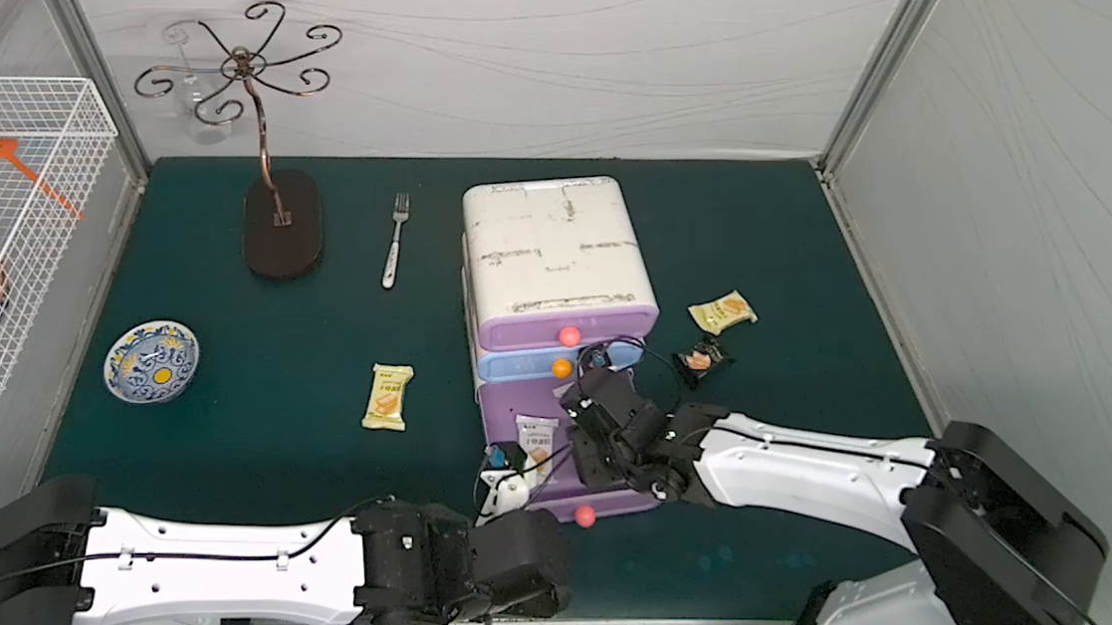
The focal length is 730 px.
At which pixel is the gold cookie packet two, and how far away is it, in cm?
(716, 316), 103.1 cm
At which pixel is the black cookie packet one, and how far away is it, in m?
(692, 367), 0.984 m
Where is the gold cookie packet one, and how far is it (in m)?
(387, 392), 0.948 m
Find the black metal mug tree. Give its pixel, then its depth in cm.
(282, 219), 112.9 cm
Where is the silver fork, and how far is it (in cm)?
(400, 210), 116.2 cm
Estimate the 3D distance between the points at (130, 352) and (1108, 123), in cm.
115.8
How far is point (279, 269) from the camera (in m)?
1.080
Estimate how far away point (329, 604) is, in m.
0.484
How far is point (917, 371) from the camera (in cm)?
104.9
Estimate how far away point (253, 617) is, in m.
0.464
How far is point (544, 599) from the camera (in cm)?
55.3
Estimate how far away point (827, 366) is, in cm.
100.3
